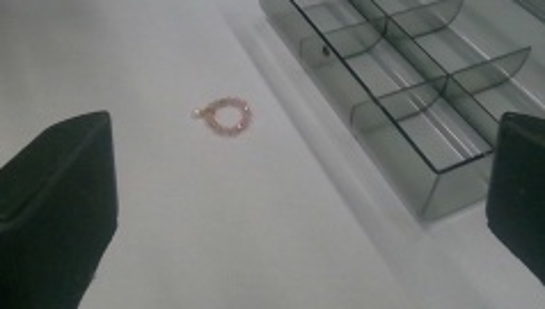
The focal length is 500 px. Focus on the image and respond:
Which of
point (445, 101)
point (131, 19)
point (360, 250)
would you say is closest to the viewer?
point (360, 250)

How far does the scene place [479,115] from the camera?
274 millimetres

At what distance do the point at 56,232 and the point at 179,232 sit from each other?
17.1 centimetres

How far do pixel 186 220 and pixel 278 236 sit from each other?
0.044m

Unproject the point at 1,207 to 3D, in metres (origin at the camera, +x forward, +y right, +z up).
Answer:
(0.061, -0.034, -0.007)

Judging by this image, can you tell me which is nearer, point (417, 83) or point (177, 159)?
point (177, 159)

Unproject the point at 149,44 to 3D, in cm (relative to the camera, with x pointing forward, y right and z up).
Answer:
(32.0, -8.1, 7.3)

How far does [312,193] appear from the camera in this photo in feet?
0.831

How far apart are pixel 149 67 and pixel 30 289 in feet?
0.850

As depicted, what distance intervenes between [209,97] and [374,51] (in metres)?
0.110

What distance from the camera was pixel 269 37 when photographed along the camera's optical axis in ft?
1.082

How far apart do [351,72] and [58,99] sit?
171 millimetres

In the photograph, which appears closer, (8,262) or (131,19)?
(8,262)

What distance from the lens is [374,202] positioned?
252 millimetres

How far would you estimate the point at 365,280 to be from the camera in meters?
0.226

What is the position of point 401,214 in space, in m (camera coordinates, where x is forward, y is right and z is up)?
(0.248, 0.062, -0.028)

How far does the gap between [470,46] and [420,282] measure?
171 millimetres

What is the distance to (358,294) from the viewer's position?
0.222m

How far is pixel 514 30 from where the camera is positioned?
297 mm

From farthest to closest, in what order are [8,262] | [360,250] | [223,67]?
[223,67] → [360,250] → [8,262]

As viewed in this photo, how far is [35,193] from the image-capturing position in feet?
0.211

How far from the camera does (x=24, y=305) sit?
61mm

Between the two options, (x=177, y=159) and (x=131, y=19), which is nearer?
(x=177, y=159)
